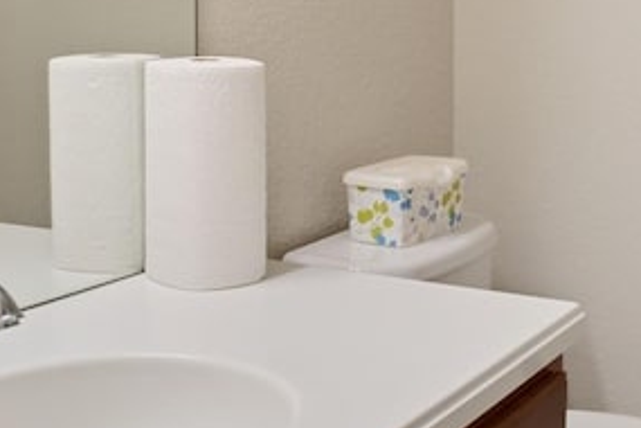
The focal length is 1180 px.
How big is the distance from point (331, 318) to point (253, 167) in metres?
0.23

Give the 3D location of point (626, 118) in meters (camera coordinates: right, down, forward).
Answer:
(0.54, -0.17, 2.07)

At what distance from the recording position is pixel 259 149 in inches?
56.6

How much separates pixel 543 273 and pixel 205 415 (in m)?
1.16

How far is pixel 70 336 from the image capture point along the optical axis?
1.23 metres

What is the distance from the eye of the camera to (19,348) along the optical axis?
1.18 meters

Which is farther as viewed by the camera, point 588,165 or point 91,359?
point 588,165

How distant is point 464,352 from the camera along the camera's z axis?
3.91ft

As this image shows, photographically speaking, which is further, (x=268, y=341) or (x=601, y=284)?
(x=601, y=284)

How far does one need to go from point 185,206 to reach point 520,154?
0.95 metres

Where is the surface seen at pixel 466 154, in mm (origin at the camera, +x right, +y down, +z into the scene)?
(278, -114, 2242)

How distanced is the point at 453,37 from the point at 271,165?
66cm

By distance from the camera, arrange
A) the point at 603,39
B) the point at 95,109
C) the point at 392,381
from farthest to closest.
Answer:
1. the point at 603,39
2. the point at 95,109
3. the point at 392,381

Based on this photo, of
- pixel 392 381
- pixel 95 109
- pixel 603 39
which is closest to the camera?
pixel 392 381

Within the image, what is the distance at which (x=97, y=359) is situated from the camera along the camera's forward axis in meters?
1.16

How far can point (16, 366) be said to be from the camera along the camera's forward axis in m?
1.12

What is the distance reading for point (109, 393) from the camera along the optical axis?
117 centimetres

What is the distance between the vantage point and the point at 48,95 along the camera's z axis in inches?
54.8

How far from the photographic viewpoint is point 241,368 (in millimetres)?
1144

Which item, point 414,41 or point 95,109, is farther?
point 414,41

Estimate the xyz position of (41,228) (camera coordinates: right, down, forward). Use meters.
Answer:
(-0.34, 0.02, 1.42)

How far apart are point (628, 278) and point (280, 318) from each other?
3.27 ft

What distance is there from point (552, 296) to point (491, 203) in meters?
0.20
